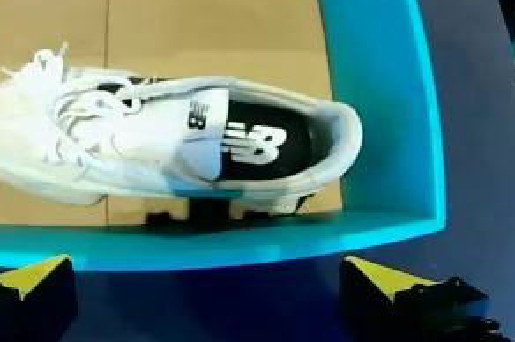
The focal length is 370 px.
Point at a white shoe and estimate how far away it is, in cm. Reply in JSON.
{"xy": [150, 145], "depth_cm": 21.5}
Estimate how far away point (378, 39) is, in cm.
25.5
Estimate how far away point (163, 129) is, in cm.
21.4
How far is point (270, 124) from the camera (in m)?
0.276
